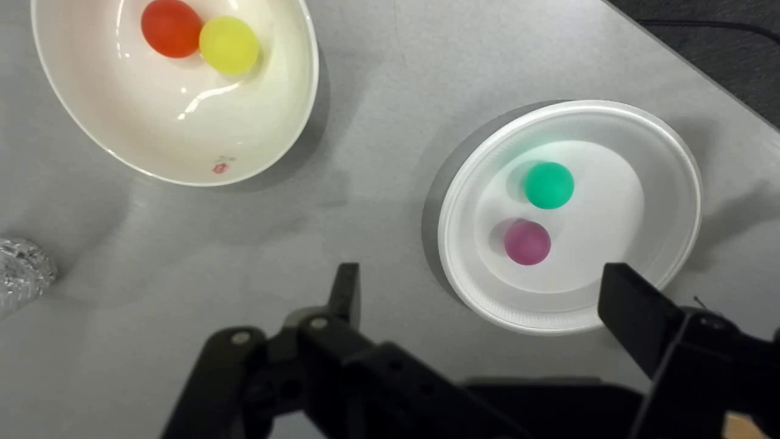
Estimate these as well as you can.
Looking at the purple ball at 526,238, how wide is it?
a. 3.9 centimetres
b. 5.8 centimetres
a.
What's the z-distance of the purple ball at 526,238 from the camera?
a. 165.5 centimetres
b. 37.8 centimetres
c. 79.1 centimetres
b.
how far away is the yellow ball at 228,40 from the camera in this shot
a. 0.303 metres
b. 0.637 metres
a.
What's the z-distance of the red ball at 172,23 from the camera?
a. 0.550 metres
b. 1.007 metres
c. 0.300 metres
c.
